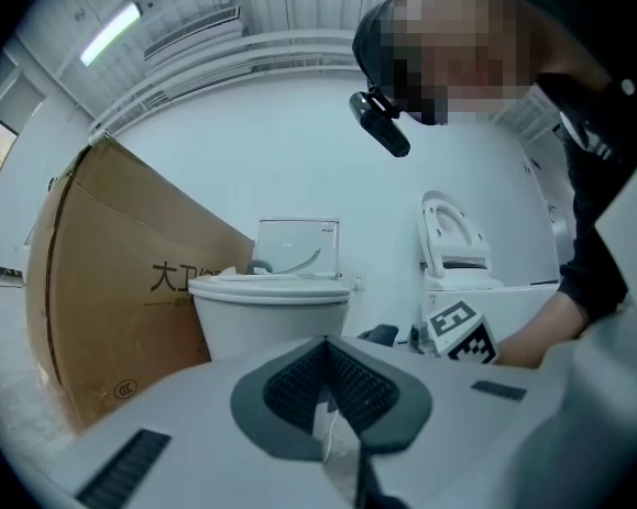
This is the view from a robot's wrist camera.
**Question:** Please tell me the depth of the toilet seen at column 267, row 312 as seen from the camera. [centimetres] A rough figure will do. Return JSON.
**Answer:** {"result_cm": 21}

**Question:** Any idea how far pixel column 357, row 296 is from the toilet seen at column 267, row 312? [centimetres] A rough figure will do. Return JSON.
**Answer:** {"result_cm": 71}

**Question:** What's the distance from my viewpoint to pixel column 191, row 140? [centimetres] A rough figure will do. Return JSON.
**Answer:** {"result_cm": 110}

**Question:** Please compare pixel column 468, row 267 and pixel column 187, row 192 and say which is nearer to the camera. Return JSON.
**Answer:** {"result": "pixel column 468, row 267"}

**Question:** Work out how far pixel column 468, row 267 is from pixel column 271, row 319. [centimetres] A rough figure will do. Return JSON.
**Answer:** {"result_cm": 91}

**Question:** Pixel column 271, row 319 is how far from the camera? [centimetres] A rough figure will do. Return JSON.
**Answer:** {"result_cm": 22}

